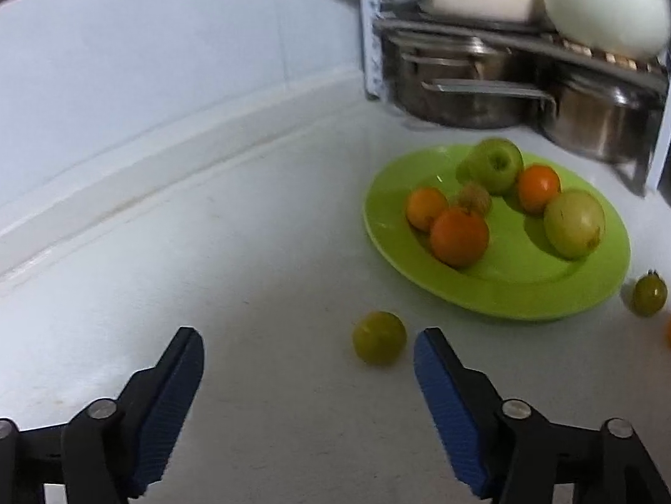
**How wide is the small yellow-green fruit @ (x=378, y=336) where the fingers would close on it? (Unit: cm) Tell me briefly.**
Close to 3.0 cm.

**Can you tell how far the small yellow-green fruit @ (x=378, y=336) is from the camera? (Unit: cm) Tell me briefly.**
The small yellow-green fruit @ (x=378, y=336) sits about 19.2 cm away.

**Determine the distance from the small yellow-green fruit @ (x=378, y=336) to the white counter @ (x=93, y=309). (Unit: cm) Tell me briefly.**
Around 20.8 cm.

